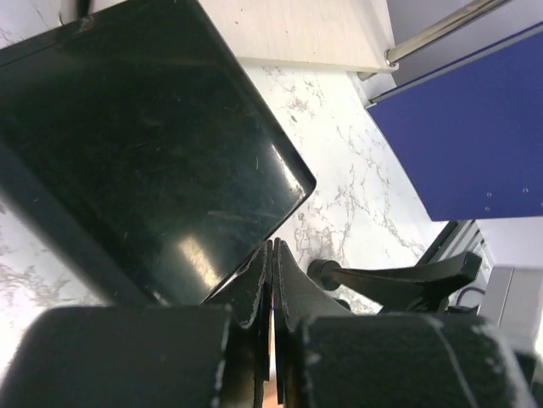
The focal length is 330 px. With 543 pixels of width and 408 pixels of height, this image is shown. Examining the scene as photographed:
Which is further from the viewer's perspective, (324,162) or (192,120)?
(324,162)

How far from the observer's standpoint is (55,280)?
0.33m

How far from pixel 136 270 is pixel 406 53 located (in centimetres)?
52.1

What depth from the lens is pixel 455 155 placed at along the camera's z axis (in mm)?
557

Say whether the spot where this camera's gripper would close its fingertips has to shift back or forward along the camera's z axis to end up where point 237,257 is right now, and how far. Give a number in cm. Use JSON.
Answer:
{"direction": "forward", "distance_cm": 9.3}

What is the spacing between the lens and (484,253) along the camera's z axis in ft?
2.59

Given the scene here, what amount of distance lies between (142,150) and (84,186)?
0.04 metres

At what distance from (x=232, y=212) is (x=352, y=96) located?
43.4cm

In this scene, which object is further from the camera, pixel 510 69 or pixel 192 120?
pixel 510 69

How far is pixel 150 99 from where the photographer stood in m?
0.22

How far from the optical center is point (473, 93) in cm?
47.2

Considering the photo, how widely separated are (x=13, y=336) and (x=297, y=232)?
1.141 ft

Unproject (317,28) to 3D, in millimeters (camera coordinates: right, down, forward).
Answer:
(59, -253, 472)

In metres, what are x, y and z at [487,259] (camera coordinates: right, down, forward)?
(0.508, 0.130, 0.793)

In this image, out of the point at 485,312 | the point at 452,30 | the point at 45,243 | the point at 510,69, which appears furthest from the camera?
the point at 452,30

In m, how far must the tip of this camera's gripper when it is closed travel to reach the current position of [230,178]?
0.11

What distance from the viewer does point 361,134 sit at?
1.946 ft

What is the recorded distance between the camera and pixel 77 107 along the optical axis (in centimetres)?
20.1

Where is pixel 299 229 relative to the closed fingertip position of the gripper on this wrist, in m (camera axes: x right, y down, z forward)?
(0.037, 0.017, 0.354)

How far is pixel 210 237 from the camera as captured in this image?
234mm

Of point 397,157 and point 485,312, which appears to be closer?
point 485,312

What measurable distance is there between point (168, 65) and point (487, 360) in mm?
250

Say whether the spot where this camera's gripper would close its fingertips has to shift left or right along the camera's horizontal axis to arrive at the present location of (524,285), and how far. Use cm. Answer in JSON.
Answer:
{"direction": "right", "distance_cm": 11.2}

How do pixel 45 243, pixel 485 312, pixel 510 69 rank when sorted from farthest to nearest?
1. pixel 510 69
2. pixel 45 243
3. pixel 485 312

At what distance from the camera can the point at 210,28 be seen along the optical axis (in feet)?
0.82

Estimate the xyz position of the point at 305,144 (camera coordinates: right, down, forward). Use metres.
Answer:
(0.046, -0.095, 0.523)
